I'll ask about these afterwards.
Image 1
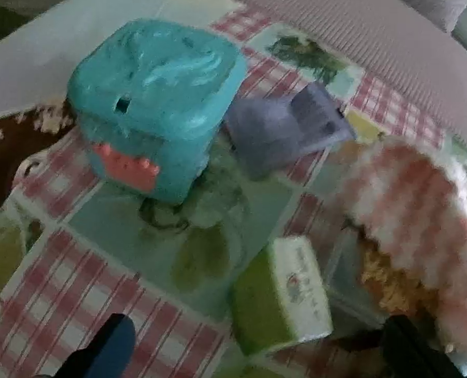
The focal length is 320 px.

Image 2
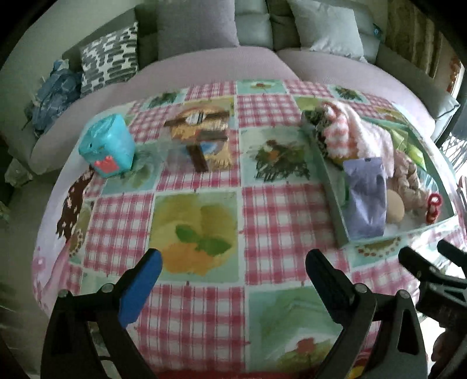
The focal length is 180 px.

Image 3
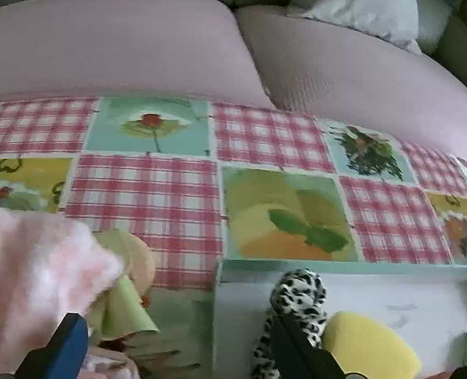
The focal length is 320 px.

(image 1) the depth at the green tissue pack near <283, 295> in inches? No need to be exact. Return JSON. {"value_in": 5}
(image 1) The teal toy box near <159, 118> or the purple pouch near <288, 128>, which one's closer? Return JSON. {"value": "teal toy box"}
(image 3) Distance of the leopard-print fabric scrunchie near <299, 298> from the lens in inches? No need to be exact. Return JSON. {"value_in": 6}
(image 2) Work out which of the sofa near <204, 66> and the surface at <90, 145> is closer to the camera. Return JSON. {"value": "surface at <90, 145>"}
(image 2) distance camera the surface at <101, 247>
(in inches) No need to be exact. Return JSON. {"value_in": 8}
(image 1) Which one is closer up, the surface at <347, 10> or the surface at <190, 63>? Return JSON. {"value": "surface at <190, 63>"}
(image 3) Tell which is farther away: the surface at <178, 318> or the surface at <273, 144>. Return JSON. {"value": "surface at <273, 144>"}
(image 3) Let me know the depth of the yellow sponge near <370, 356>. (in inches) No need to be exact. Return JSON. {"value_in": 6}
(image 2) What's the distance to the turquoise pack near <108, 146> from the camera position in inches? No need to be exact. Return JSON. {"value_in": 8}
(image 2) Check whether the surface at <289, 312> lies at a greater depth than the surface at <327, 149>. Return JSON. {"value": false}
